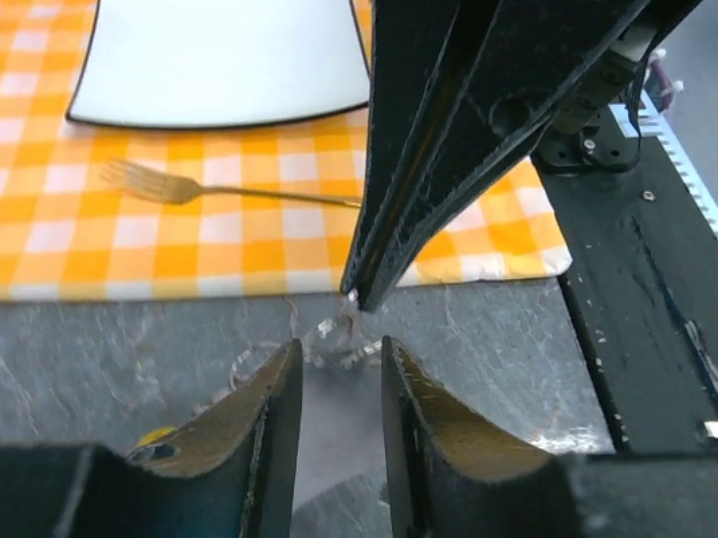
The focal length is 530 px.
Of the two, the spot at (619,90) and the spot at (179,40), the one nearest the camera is the spot at (619,90).
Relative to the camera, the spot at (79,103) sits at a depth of 35.9cm.
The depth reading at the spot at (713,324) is 31.5cm.
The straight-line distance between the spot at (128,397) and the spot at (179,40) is 29.0cm.
